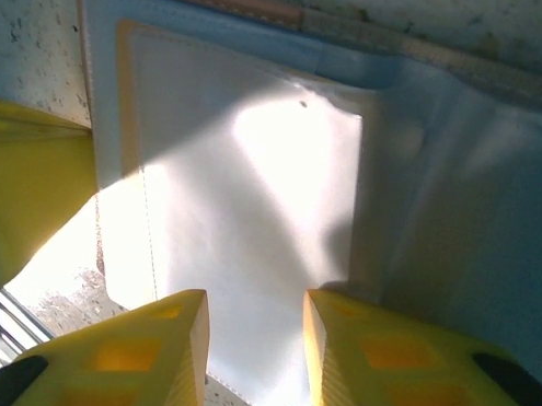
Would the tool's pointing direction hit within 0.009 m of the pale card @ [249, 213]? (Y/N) N
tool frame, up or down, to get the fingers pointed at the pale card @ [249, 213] up
